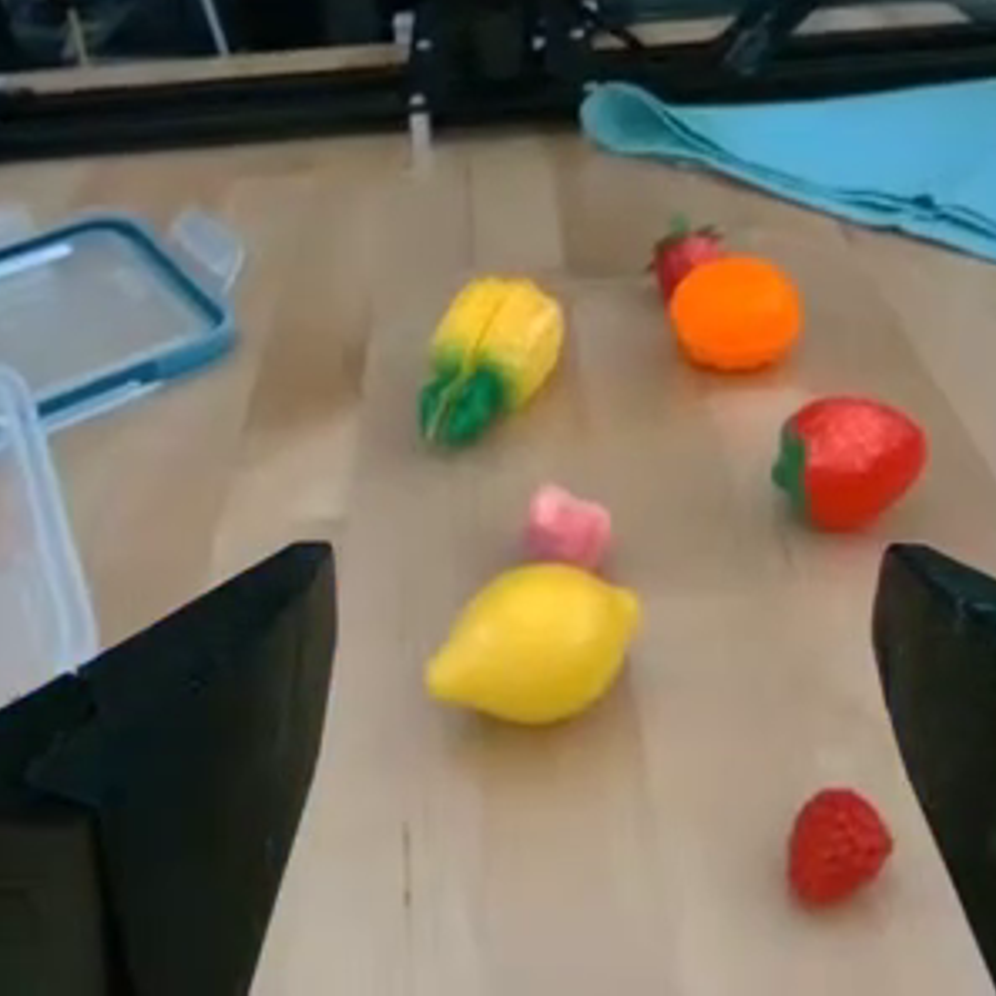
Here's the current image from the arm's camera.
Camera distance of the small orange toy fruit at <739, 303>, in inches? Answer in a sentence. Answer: The small orange toy fruit at <739, 303> has a depth from the camera of 17.2 in.
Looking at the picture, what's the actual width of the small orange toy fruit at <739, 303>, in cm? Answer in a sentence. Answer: A gripper closing on the small orange toy fruit at <739, 303> needs an opening of about 5.3 cm.
